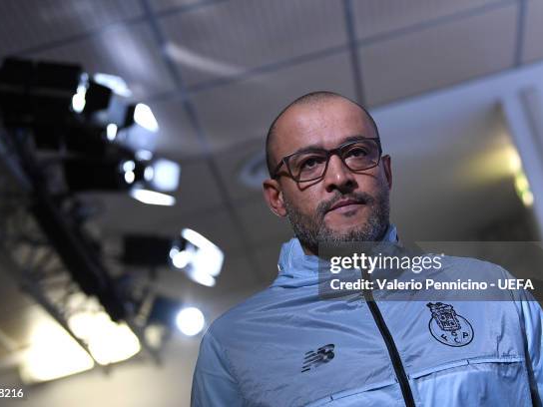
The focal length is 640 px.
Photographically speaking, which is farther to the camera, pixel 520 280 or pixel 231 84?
pixel 231 84

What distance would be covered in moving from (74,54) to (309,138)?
2510mm

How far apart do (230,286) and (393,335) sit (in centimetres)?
497

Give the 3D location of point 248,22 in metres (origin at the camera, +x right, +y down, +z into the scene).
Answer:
(-0.11, -0.87, 3.08)

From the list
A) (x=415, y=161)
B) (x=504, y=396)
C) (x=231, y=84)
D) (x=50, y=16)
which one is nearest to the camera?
(x=504, y=396)

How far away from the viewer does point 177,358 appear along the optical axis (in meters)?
5.83

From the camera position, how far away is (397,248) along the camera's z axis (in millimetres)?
880

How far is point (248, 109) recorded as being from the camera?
3622 millimetres

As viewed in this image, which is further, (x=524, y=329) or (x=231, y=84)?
(x=231, y=84)

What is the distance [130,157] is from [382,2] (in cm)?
152

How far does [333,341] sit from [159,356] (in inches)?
206

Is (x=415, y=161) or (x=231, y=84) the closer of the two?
(x=231, y=84)

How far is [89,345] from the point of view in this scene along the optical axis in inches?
203

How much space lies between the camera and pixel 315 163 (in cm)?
89

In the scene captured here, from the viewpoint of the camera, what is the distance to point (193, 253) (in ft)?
14.4

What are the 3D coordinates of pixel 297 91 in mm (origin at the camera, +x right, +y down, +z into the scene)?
(148, -628, 3576)

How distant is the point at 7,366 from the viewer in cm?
598

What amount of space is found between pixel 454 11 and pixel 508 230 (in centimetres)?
193

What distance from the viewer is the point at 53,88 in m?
2.82

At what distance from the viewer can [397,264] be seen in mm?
873

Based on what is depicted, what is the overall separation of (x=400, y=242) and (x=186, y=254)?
3.56 meters

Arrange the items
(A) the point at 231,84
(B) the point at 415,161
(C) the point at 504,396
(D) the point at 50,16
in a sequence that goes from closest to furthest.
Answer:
1. (C) the point at 504,396
2. (D) the point at 50,16
3. (A) the point at 231,84
4. (B) the point at 415,161

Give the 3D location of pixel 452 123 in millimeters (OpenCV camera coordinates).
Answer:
(1128, -500, 3993)
